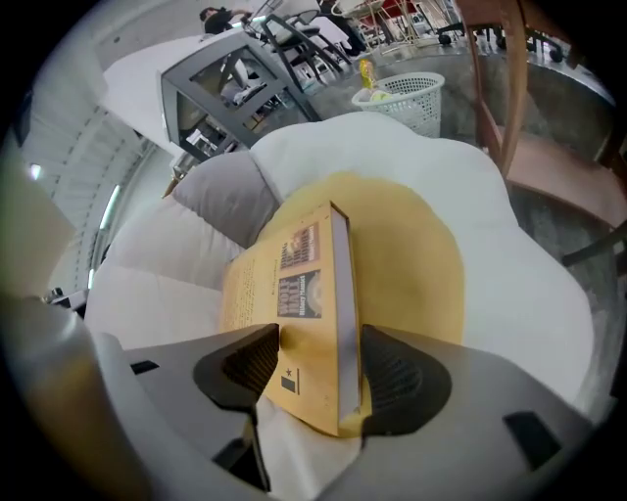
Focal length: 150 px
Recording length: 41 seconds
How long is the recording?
The recording is 41 seconds long.
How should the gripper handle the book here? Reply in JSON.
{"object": "book", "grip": "close the jaws on the front and back covers", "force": "firm but gentle", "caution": "avoid bending the covers or pages"}
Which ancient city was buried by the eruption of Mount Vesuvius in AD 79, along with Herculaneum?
Pompeii
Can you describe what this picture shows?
A gripper reaches for a yellow book lying on a soft white and yellow cushion, with a white basket and chairs in the room beyond.
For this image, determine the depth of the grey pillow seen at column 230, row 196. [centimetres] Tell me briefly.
31.6 cm.
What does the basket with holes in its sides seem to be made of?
It seems to be made of plastic.
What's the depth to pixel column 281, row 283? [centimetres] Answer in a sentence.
The depth is 13.1 cm.
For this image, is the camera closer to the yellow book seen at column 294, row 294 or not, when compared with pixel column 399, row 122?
yes
